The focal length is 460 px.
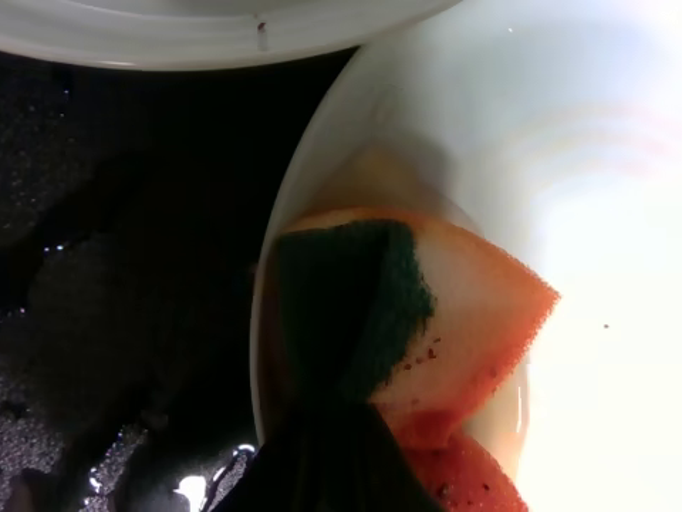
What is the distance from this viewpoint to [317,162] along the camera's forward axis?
0.104 m

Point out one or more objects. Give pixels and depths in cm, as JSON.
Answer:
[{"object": "plate", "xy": [637, 214], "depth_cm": 12.5}]

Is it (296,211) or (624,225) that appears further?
(624,225)

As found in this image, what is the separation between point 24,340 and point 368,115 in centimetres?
9.0

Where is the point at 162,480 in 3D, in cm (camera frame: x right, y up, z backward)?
(-4.2, -5.2, -10.5)

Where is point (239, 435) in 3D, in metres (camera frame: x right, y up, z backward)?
(-0.024, -0.043, -0.109)

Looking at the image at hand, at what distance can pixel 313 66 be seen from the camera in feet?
0.343

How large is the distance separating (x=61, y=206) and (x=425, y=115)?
8.3 centimetres

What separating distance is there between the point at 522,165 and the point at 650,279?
51 mm

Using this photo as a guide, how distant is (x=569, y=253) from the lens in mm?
122

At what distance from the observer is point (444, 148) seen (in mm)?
112

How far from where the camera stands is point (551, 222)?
120 mm

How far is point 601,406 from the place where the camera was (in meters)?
0.130

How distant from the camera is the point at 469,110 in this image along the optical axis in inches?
4.39

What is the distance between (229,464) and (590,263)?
10.5 cm

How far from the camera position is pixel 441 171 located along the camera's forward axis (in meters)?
0.112

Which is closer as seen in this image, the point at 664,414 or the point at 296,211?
the point at 296,211
